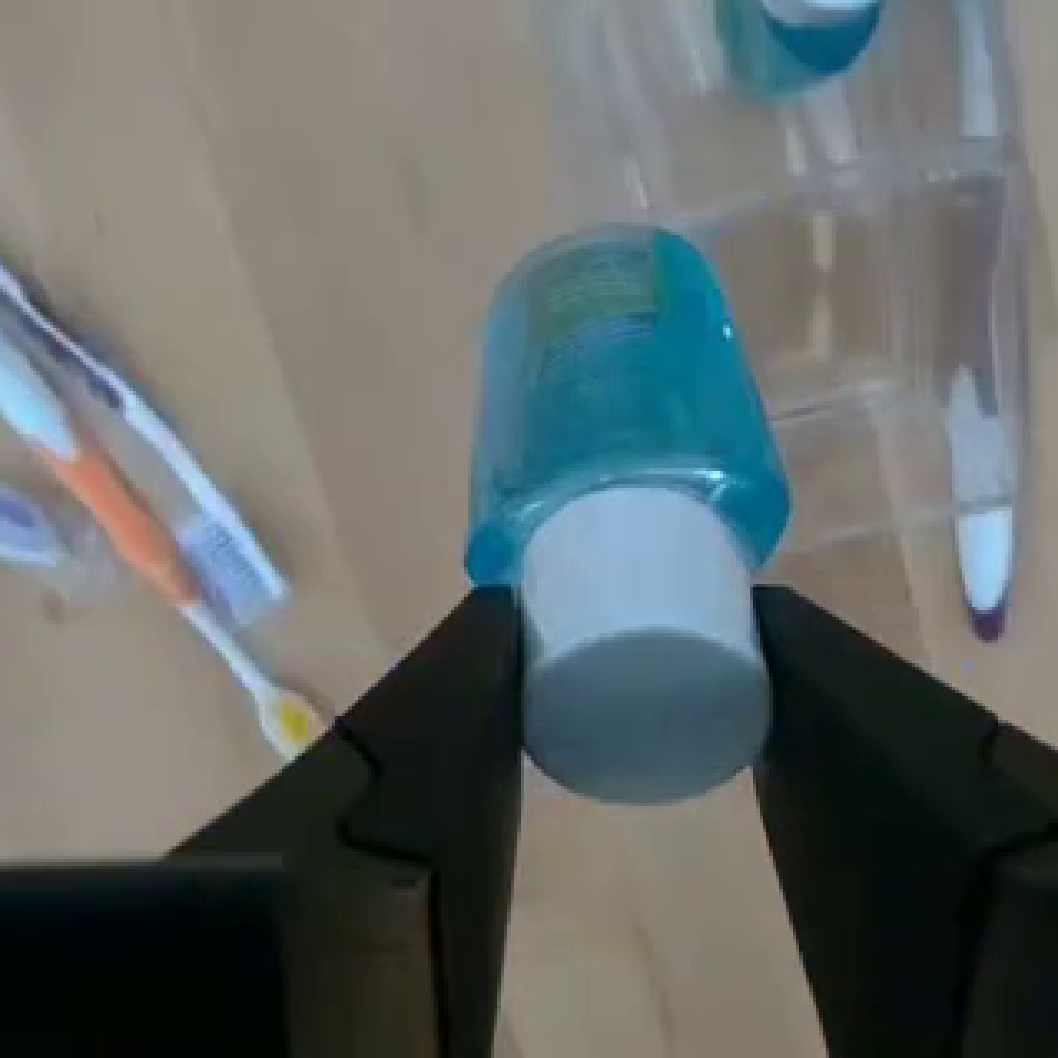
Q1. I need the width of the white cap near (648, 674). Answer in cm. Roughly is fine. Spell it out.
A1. two centimetres

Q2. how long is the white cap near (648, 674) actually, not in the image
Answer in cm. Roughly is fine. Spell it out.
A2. three centimetres

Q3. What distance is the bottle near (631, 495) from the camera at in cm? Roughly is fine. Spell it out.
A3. ten centimetres

